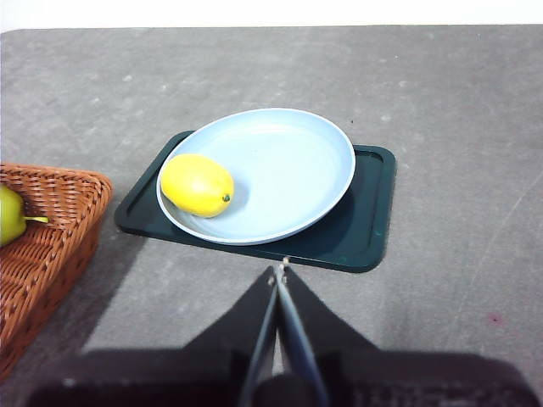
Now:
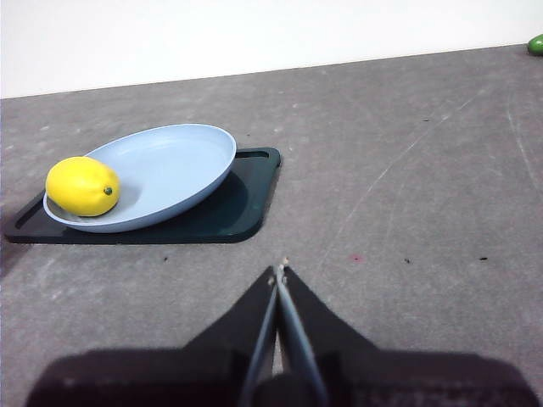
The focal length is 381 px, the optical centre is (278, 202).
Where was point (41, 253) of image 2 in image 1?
[157, 252]
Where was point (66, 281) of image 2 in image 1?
[190, 292]
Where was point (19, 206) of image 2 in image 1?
[123, 186]
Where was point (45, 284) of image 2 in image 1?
[169, 292]
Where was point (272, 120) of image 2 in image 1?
[378, 103]
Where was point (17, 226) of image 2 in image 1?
[127, 214]
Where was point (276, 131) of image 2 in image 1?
[383, 119]
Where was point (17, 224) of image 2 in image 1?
[127, 211]
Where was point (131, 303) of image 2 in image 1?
hidden
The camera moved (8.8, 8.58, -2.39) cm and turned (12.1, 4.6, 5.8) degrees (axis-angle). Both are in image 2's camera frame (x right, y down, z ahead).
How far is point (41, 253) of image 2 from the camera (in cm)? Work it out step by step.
In image 1: (157, 252)
Lens distortion: small
Without the rotation = (157, 252) rotated by (-12.1, -4.6, -5.8) degrees = (125, 355)
Disparity in y = 355 - 253 = 102 px
Pixels from centre = 355 - 202 = 153 px
Depth = (focal length · move down - pixels from centre · move ahead) / disparity = (381 · 8.58 - 153 · (-2.39)) / 102 = (3268.98 - (-365.67)) / 102 = 3634.65 / 102 = 35.6 cm
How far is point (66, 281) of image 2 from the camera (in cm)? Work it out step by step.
In image 1: (190, 292)
Lens distortion: small
Without the rotation = (190, 292) rotated by (-12.1, -4.6, -5.8) degrees = (163, 397)
Disparity in y = 397 - 281 = 116 px
Pixels from centre = 397 - 202 = 195 px
Depth = (focal length · move down - pixels from centre · move ahead) / disparity = (381 · 8.58 - 195 · (-2.39)) / 116 = (3268.98 - (-466.05)) / 116 = 3735.03 / 116 = 32.2 cm
